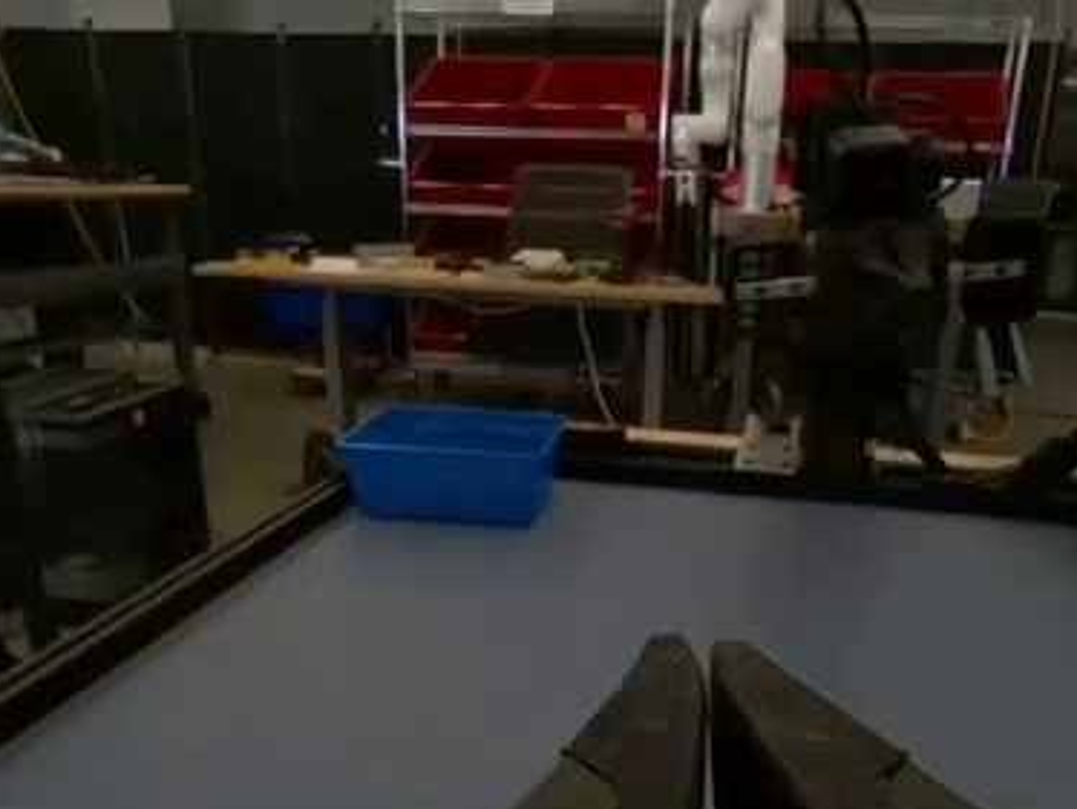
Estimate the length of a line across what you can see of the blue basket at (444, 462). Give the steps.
Physical size ≈ 14.6 cm
Edges: (343, 457), (552, 471)
Size in the image = √((552 - 343)² + (471 - 457)²) = 209 px
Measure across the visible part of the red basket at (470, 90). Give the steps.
Physical size ≈ 47.0 cm
Edges: (416, 89), (528, 93)
Size in the image = √((528 - 416)² + (93 - 89)²) = 112 px
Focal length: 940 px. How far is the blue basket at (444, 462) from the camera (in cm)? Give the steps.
Distance from the camera = focal length · physical size / size in the image = 940 · 14.6 / 209 = 65.7 cm
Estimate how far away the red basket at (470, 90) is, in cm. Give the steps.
Distance from the camera = focal length · physical size / size in the image = 940 · 47.0 / 112 = 394.5 cm
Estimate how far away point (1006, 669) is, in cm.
49.1
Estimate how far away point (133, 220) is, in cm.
367.6
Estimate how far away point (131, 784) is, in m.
0.377
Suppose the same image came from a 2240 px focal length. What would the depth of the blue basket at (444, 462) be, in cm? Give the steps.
Distance from the camera = focal length · physical size / size in the image = 2240 · 14.6 / 209 = 156.5 cm
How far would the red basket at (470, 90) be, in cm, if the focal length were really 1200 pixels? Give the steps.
Distance from the camera = focal length · physical size / size in the image = 1200 · 47.0 / 112 = 503.6 cm
